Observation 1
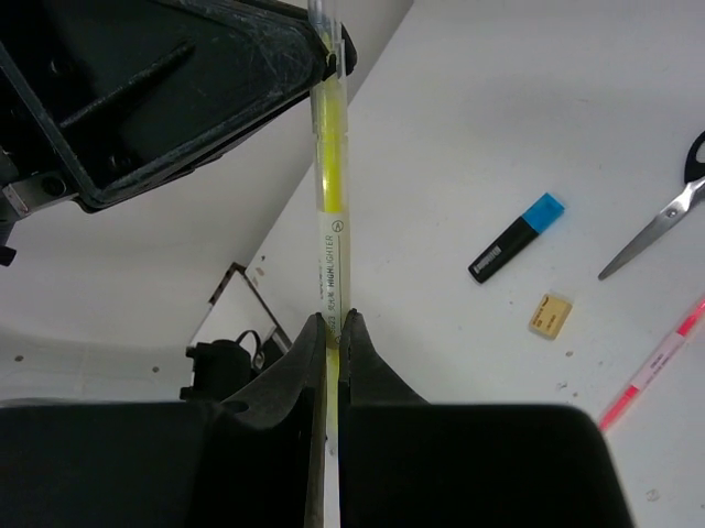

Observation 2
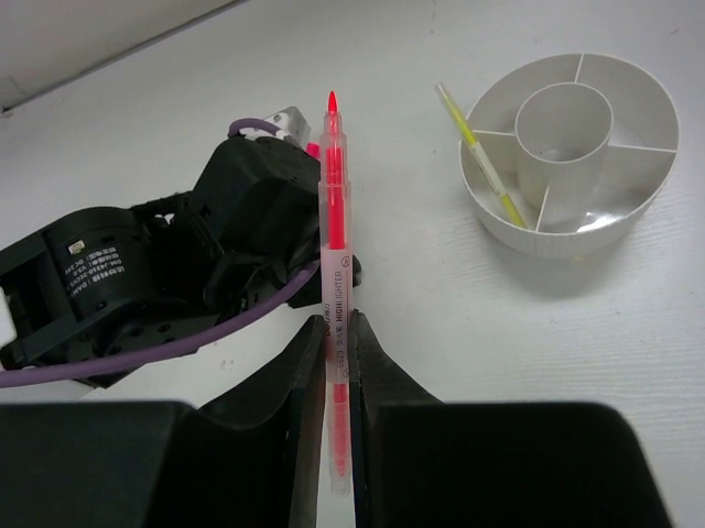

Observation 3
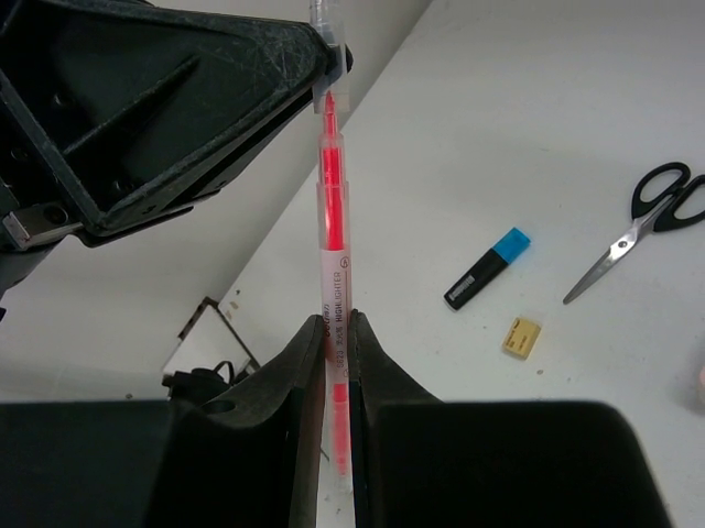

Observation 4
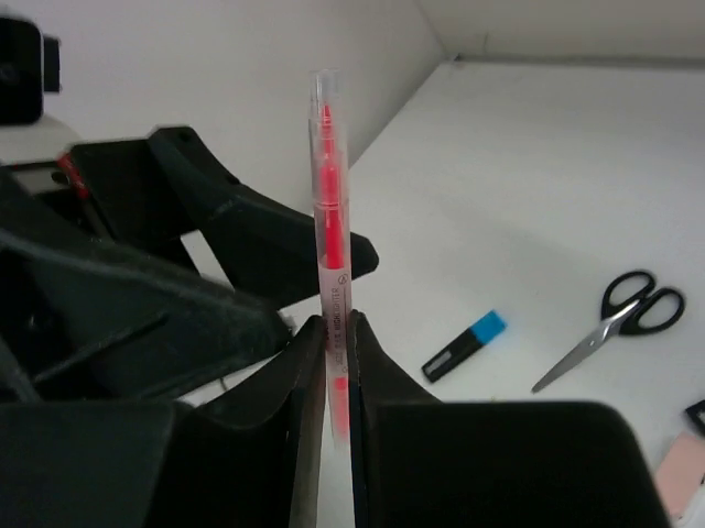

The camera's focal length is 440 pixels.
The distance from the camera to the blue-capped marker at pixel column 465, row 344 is 470 mm.
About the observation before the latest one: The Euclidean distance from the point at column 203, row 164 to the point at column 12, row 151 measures 61 mm.
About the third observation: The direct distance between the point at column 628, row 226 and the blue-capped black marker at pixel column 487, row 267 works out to 131 mm.
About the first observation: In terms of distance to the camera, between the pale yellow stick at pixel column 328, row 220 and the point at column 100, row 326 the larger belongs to the point at column 100, row 326.
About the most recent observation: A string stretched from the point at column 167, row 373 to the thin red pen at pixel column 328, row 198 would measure 73 mm.
